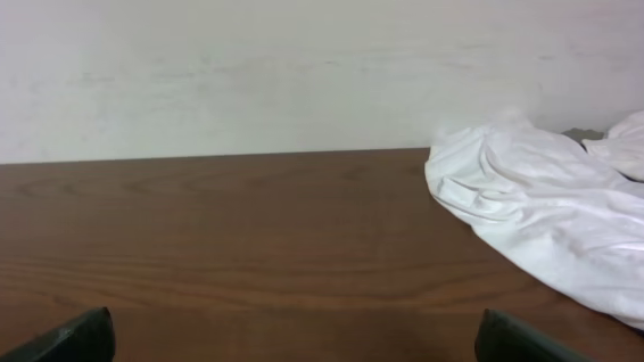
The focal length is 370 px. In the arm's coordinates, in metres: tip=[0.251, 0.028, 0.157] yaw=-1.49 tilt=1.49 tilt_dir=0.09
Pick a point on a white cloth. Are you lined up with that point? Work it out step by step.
White cloth: pixel (548, 204)
Spot straight below the gripper: below the image
Gap right in the image: about 0.245 m
Gap up in the image: about 0.267 m
Image right, in the arm's axes = (cos(yaw), sin(yaw)) = (cos(-1.49), sin(-1.49)) = (0.081, -0.997)
Image up, in the arm's axes = (-sin(yaw), cos(yaw)) = (0.997, 0.081)
Move = gap right * image right + gap up * image up = 0.245 * (0.081, -0.997) + 0.267 * (0.997, 0.081) = (0.286, -0.223) m
Goal = tip + move = (0.251, 0.028) + (0.286, -0.223) = (0.537, -0.195) m
Length of the move = sqrt(0.286^2 + (-0.223)^2) = 0.363 m
Lined up (within 0.02 m)? 0.363 >= 0.02, so no
